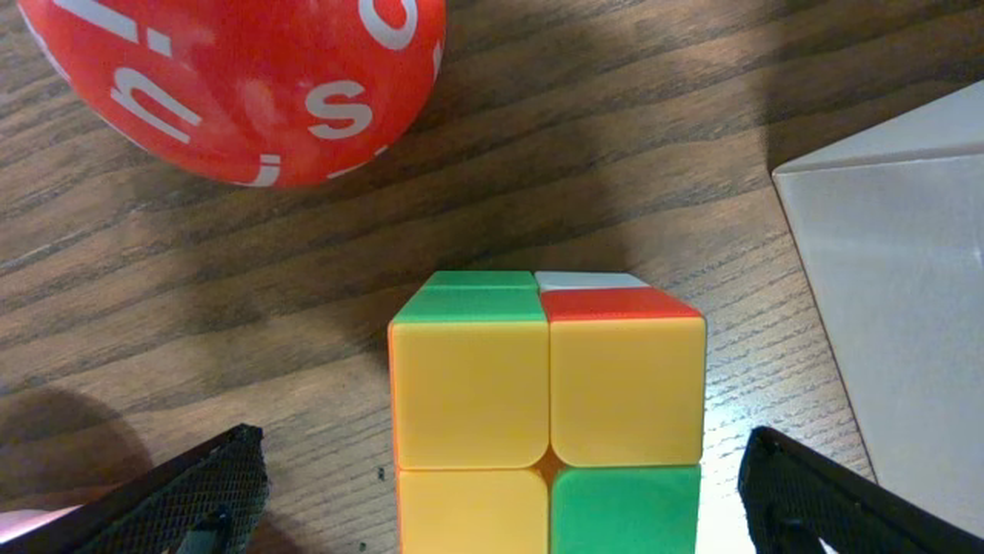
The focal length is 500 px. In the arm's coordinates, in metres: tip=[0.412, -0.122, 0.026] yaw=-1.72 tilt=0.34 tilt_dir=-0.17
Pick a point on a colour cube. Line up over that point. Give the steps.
Colour cube: pixel (548, 360)
Where the gripper would land: (491, 455)
Offset right in the picture ≈ 0.009 m
Offset up in the picture ≈ 0.024 m
Picture right, in the arm's axes = (cos(yaw), sin(yaw)) = (cos(-1.72), sin(-1.72)) = (-0.149, -0.989)
Picture up, in the arm's axes = (-sin(yaw), cos(yaw)) = (0.989, -0.149)
Move = offset right × picture right + offset up × picture up = 0.009 × (-0.149, -0.989) + 0.024 × (0.989, -0.149) = (0.022, -0.012) m
Target = tip + move = (0.412, -0.122) + (0.022, -0.012) = (0.434, -0.134) m
Distance to move = √(0.022² + (-0.012)²) = 0.025 m
Lined up to begin with (within 0.02 m)? 0.025 ≥ 0.02, so no
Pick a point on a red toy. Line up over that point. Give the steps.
Red toy: pixel (268, 91)
Where the gripper would land: (491, 455)
Offset right in the picture ≈ -0.030 m
Offset up in the picture ≈ 0.061 m
Picture right, in the arm's axes = (cos(yaw), sin(yaw)) = (cos(-1.72), sin(-1.72)) = (-0.149, -0.989)
Picture up, in the arm's axes = (-sin(yaw), cos(yaw)) = (0.989, -0.149)
Move = offset right × picture right + offset up × picture up = -0.030 × (-0.149, -0.989) + 0.061 × (0.989, -0.149) = (0.065, 0.021) m
Target = tip + move = (0.412, -0.122) + (0.065, 0.021) = (0.477, -0.101) m
Distance to move = √(0.065² + 0.021²) = 0.068 m
Lined up to begin with (within 0.02 m)? 0.068 ≥ 0.02, so no
